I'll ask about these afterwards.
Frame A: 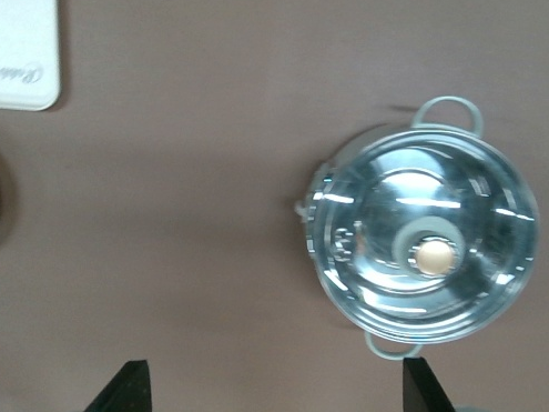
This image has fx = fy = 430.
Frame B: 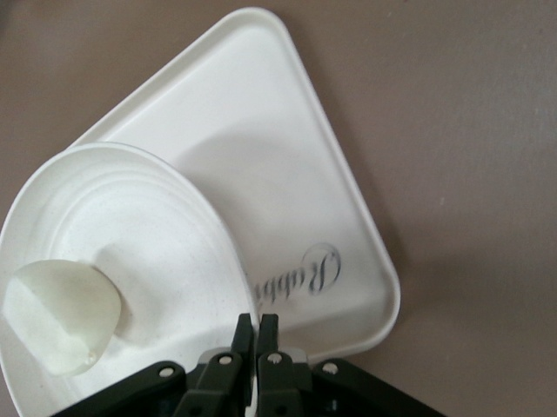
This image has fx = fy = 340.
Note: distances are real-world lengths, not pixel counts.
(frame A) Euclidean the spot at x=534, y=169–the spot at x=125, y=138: 554 mm
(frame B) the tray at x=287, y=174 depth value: 210 mm
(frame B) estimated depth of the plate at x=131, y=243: 203 mm
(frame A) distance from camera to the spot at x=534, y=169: 544 mm
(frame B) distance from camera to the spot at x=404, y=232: 185 mm
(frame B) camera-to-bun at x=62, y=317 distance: 180 mm
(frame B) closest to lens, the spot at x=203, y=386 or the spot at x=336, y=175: the spot at x=203, y=386
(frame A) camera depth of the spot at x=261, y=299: 628 mm
